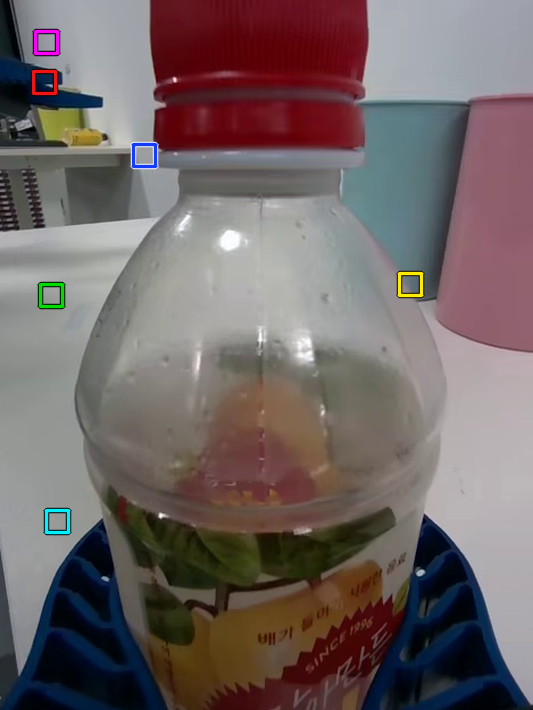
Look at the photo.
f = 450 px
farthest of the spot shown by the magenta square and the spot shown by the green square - the spot shown by the magenta square
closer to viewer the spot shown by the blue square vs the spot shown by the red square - the spot shown by the red square
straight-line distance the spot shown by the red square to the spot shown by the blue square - 114.4 cm
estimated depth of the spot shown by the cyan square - 23.7 cm
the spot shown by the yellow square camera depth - 55.0 cm
